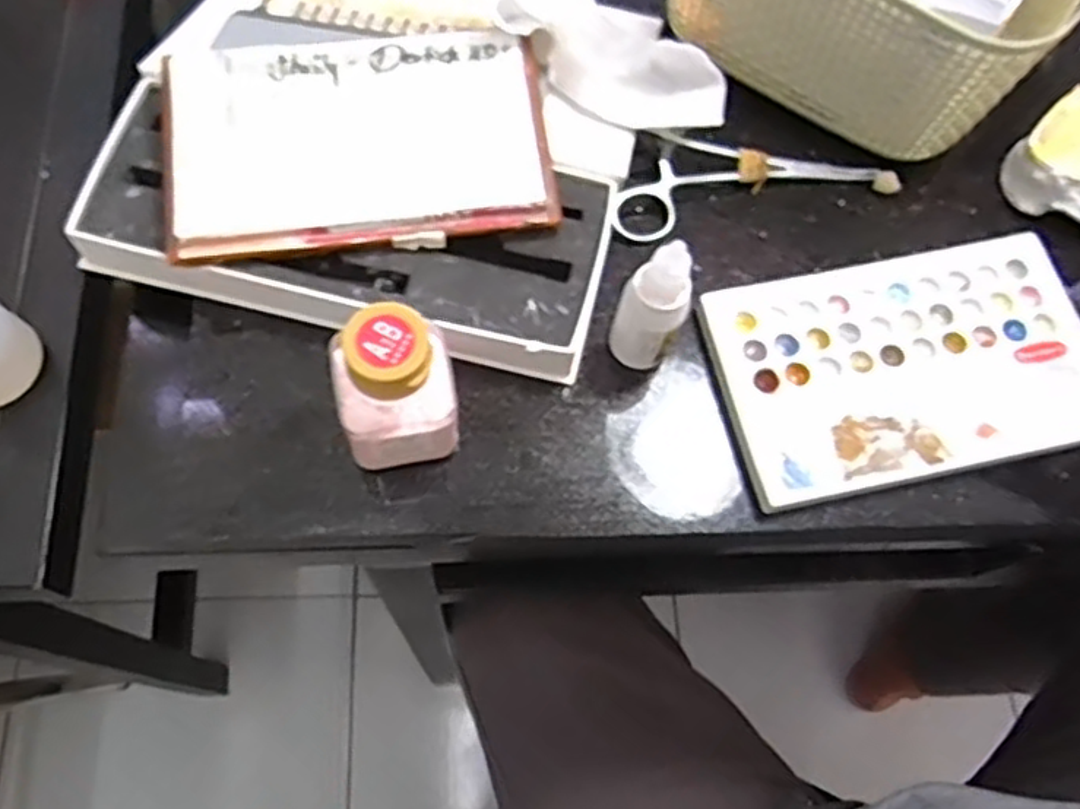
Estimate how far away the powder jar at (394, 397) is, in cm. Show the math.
Endpoints: (391, 301), (391, 469)
Real size ≈ 6.1 cm
Size in pixels = 469 − 301 = 168 px
Focal length ≈ 860 px
Depth = focal length × real size ÷ size in pixels = 860 × 6.1 ÷ 168 = 31.2 cm
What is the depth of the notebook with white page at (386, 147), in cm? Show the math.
Endpoints: (165, 161), (543, 122)
Real size ≈ 15.5 cm
Size in pixels = √((543 − 165)² + (161 − 122)²) = 380 px
Depth = focal length × real size ÷ size in pixels = 860 × 15.5 ÷ 380 = 35.1 cm
